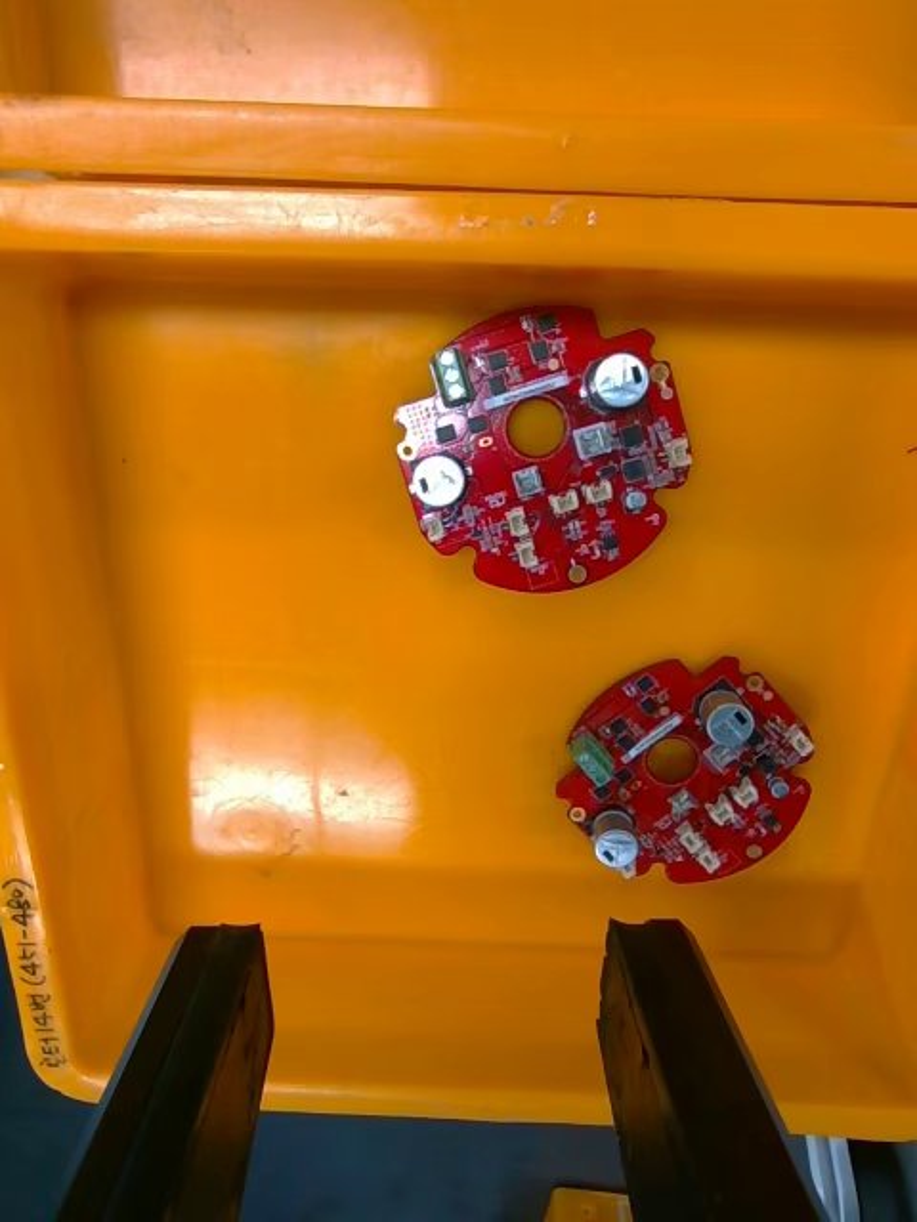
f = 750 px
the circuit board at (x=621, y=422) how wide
I'd put it at 3.6 inches.

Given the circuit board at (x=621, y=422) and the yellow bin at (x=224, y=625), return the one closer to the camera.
The circuit board is closer.

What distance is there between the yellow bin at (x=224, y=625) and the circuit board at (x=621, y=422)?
About 6.2 inches apart.

